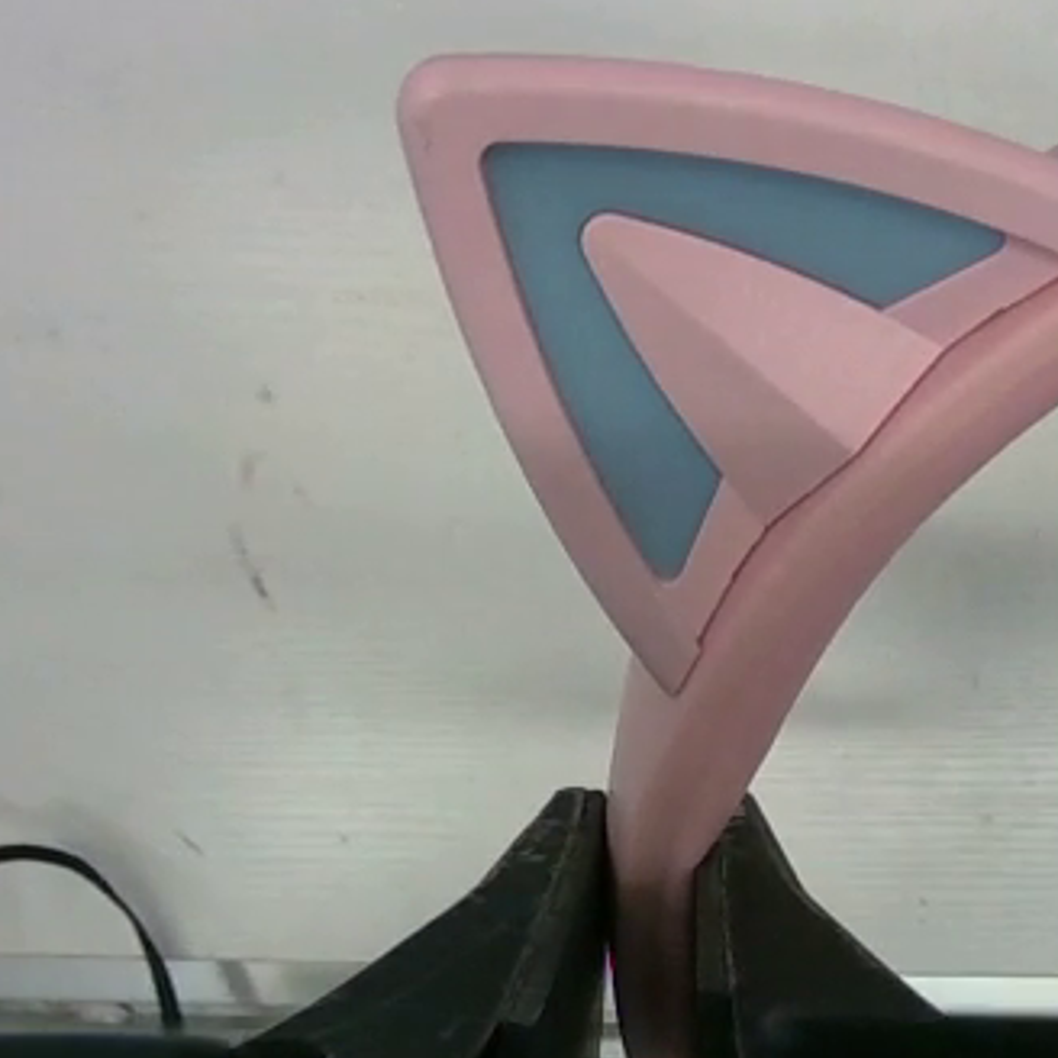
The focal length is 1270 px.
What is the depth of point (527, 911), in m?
0.105
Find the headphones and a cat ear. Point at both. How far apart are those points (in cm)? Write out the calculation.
Headphones: at (769, 308), depth ≈ 9.8 cm
Cat ear: at (711, 272), depth ≈ 9.7 cm
Offset in the image plane ≈ 0.5 cm
Depth offset = 9.8 − 9.7 = 0.1 cm
Total distance = √(offset in the image plane² + depth offset²) = √(0.5² + 0.1²) = 0.5 cm
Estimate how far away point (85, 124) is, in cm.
35.4
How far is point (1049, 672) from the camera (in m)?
0.389
